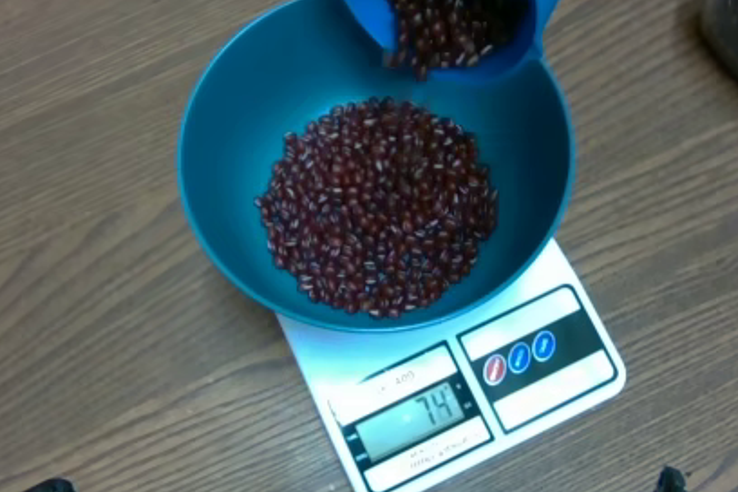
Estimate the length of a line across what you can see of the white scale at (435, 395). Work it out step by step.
Real size ≈ 15.3 cm
Edges: (321, 418), (588, 298)
Size in the image = √((588 − 321)² + (418 − 298)²) = 293 px
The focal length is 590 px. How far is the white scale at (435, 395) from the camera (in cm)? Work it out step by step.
Depth = focal length × real size ÷ size in the image = 590 × 15.3 ÷ 293 = 30.8 cm
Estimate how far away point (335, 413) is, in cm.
29.6
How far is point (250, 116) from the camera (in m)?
0.292
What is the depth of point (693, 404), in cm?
31.0
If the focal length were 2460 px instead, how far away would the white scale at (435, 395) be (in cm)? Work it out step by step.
Depth = focal length × real size ÷ size in the image = 2460 × 15.3 ÷ 293 = 128.5 cm
